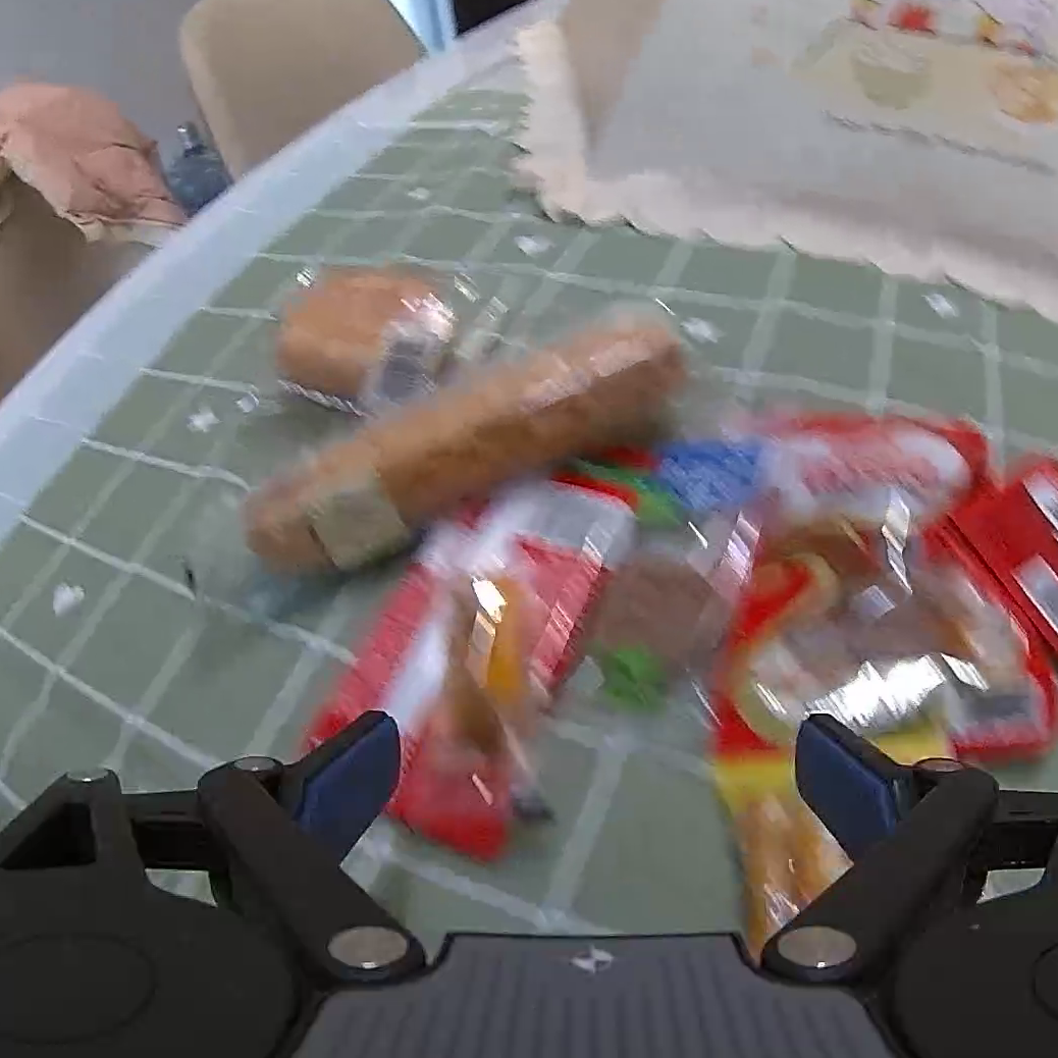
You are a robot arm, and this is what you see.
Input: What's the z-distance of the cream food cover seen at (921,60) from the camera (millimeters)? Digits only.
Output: 291
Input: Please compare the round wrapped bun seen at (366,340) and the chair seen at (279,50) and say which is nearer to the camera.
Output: round wrapped bun
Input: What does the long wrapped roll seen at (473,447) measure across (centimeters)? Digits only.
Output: 3.9
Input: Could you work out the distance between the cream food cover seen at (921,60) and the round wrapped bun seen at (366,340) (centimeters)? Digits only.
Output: 29.3
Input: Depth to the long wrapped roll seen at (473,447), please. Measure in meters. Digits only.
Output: 0.231
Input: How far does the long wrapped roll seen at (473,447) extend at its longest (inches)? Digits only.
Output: 6.0
